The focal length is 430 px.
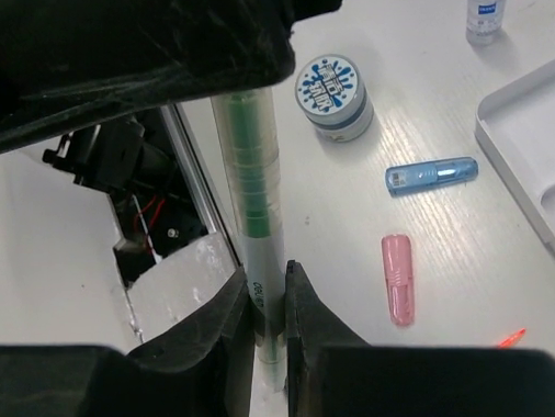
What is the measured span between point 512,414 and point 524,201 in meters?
0.388

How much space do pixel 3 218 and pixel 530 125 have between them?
2.231 ft

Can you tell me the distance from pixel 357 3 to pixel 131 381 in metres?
0.519

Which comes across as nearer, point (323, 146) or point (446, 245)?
point (446, 245)

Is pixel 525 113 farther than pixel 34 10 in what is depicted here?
Yes

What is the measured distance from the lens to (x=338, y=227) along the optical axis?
0.442 meters

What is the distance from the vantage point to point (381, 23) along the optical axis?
467 mm

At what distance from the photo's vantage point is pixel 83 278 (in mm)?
553

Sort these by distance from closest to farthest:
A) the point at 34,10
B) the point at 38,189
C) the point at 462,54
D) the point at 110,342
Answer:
the point at 34,10
the point at 462,54
the point at 110,342
the point at 38,189

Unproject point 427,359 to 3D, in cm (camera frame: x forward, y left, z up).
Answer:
(3.3, -1.2, -1.2)

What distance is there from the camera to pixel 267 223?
0.334ft

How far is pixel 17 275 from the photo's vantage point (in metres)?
0.597

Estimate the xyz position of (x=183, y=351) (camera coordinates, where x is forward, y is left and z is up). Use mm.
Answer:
(74, 16, -25)

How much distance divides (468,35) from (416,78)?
2.47 inches

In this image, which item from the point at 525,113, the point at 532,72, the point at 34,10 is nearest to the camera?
the point at 34,10

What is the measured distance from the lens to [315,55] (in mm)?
490

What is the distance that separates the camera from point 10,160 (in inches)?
25.41

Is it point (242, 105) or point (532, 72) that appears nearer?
point (242, 105)

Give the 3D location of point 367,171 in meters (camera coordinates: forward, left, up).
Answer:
(0.442, -0.093, 0.038)

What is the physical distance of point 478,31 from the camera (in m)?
0.401

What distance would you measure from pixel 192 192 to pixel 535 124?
36.4 cm

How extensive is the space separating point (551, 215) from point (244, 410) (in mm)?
379

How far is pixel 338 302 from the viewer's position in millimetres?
428
